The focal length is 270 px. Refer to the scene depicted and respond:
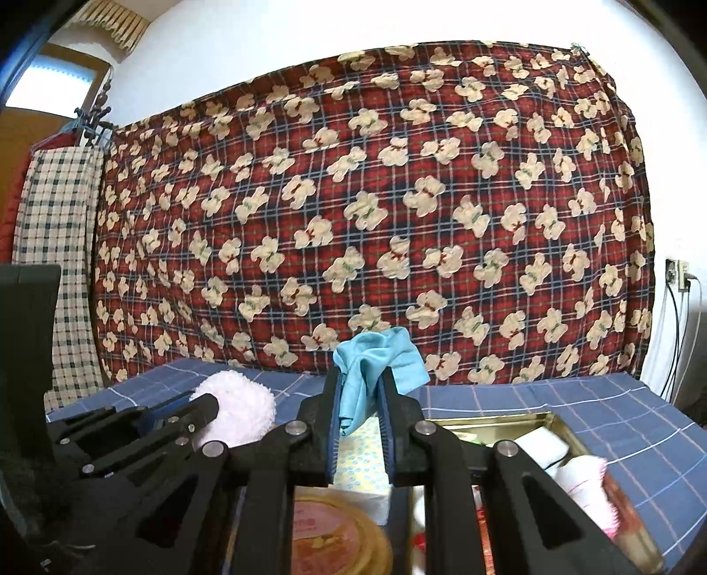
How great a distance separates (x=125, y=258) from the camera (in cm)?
63.7

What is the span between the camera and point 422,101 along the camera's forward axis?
436mm

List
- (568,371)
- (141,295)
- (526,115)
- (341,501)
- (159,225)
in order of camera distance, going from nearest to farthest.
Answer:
(341,501) < (526,115) < (568,371) < (159,225) < (141,295)

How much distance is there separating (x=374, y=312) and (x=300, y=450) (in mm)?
435

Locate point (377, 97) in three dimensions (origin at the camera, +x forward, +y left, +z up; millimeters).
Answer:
(442, -42, 429)

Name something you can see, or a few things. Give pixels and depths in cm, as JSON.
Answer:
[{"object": "light-blue cloth", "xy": [376, 358], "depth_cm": 11.9}, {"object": "orange lid", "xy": [326, 531], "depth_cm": 14.0}]

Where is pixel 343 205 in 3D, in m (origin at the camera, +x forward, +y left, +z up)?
(0.473, 0.025, 0.181)

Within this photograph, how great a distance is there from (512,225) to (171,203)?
0.782 metres

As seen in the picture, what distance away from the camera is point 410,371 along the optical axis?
12.8 cm

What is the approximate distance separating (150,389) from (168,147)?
64.2 cm

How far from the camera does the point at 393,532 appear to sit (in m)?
0.178

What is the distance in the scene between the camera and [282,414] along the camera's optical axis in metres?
0.393

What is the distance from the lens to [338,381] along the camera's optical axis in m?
0.108

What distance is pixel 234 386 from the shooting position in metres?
0.178

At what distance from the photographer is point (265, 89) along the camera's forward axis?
0.470m

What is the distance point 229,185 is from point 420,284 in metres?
0.465

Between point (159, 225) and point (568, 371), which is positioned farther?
point (159, 225)

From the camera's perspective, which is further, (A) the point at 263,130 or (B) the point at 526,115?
(A) the point at 263,130
